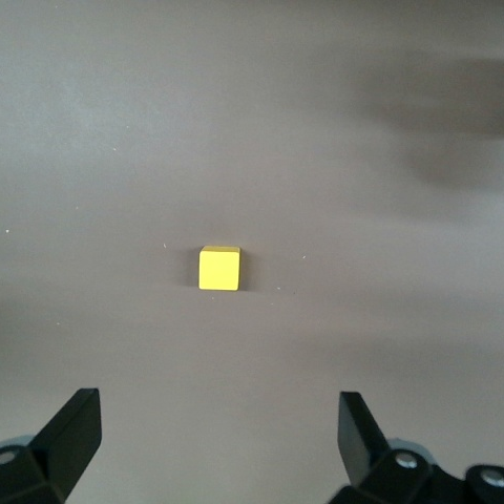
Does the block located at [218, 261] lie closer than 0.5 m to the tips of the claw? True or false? True.
